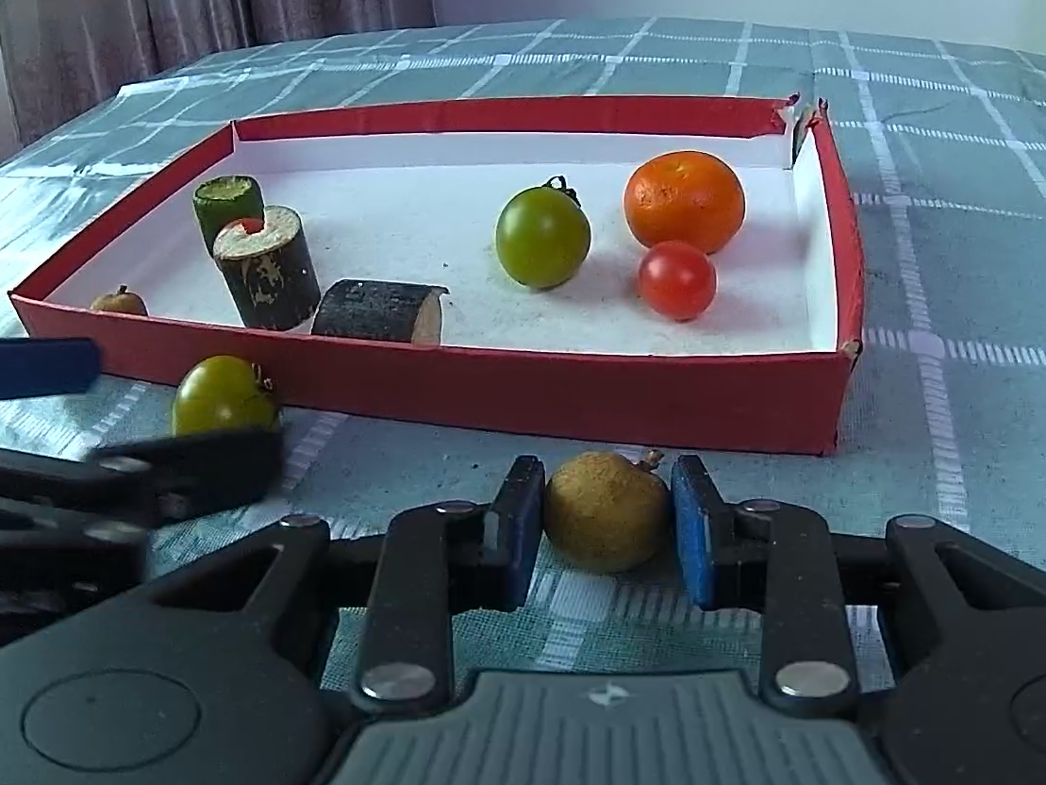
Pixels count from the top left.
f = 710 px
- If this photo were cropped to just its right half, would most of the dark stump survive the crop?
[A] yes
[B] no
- B
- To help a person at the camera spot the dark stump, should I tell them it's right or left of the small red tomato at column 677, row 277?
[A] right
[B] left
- B
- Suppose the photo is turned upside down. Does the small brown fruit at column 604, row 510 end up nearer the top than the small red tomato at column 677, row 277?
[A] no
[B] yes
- B
